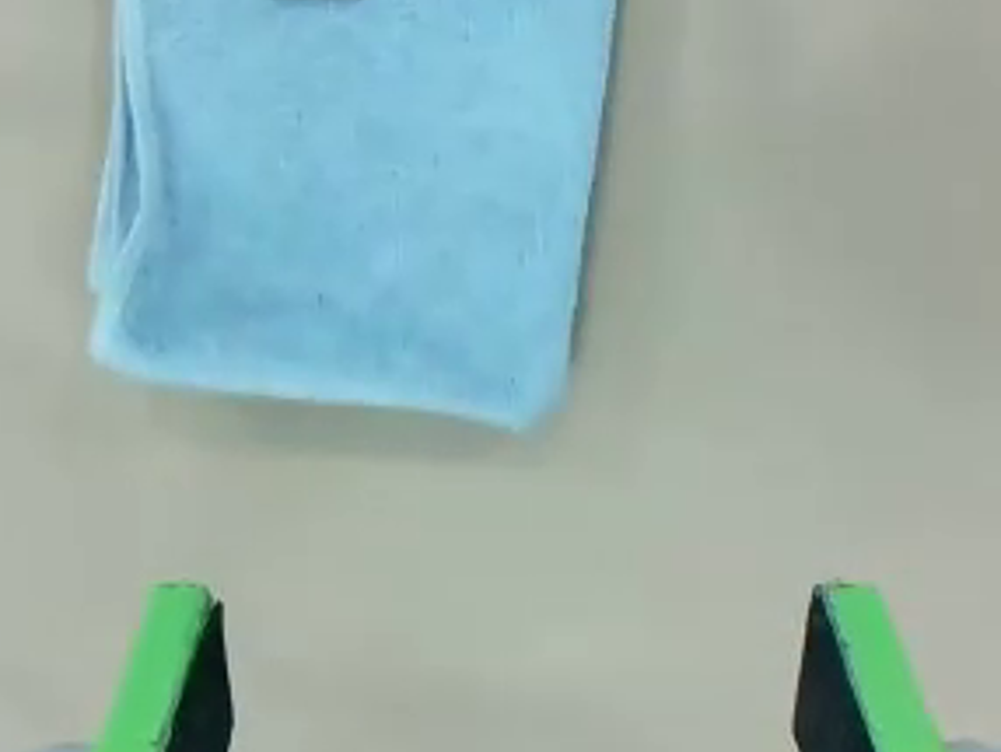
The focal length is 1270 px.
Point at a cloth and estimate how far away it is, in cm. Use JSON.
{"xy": [348, 180], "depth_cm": 42.5}
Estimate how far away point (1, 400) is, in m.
0.466
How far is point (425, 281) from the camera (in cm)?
42.3
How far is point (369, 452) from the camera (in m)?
0.449
